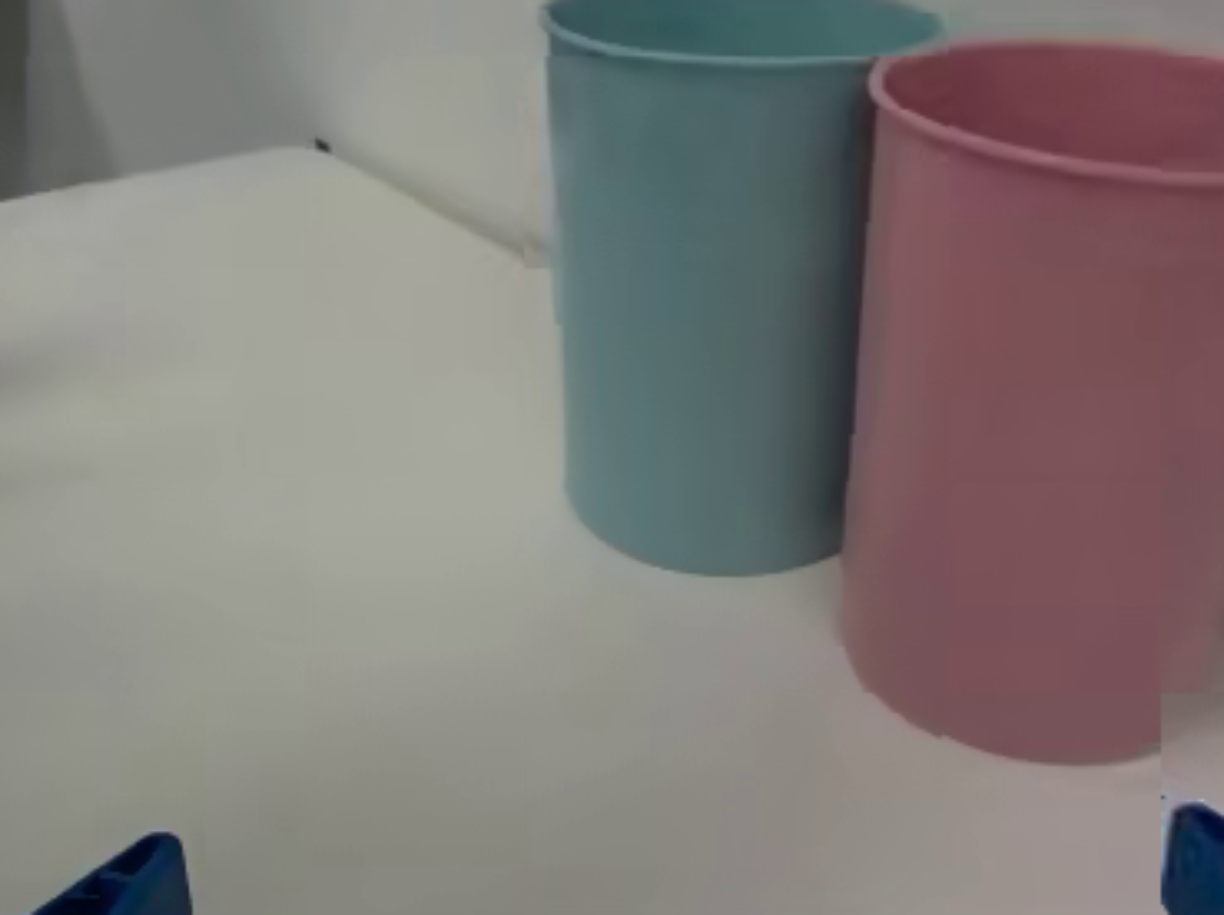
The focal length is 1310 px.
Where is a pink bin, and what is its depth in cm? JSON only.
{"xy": [1083, 343], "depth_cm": 38.8}
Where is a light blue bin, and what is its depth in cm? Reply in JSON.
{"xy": [708, 183], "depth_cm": 47.7}
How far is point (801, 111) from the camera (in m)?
0.46
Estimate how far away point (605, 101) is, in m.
0.48
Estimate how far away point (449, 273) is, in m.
0.85
